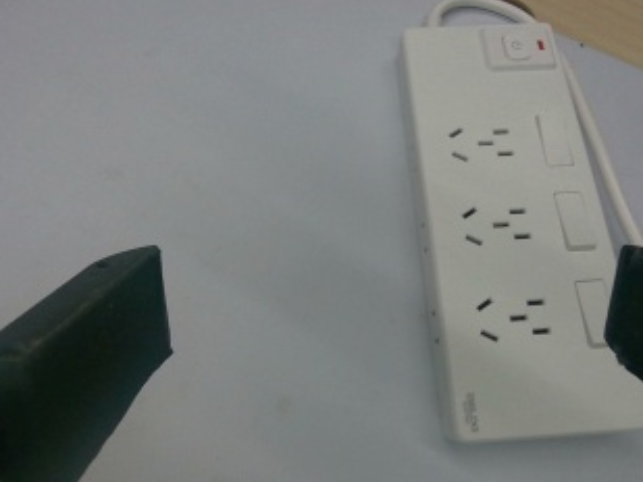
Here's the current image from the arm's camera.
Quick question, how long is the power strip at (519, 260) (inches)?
8.1 inches
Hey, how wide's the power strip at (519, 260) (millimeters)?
86 millimeters
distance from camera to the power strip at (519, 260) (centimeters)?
20.6 centimeters
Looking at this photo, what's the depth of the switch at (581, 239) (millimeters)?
208 millimeters
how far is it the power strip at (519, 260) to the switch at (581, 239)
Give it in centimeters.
3.1 centimeters
